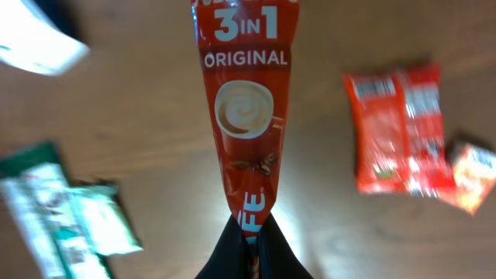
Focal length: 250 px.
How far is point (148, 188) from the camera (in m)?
0.42
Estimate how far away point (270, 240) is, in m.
0.07
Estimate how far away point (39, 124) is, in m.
0.43
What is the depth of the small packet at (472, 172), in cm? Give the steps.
Physical size ≈ 7.8 cm
Edge pixels: (459, 207), (482, 148)
Apparent size = √((482 - 459)² + (207 - 148)²) = 63 px
Depth = focal length × physical size / apparent size = 250 × 7.8 / 63 = 31.0 cm
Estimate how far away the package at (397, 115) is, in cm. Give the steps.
Physical size ≈ 16.1 cm
Edge pixels: (392, 71), (406, 192)
Apparent size = √((406 - 392)² + (192 - 71)²) = 122 px
Depth = focal length × physical size / apparent size = 250 × 16.1 / 122 = 33.0 cm
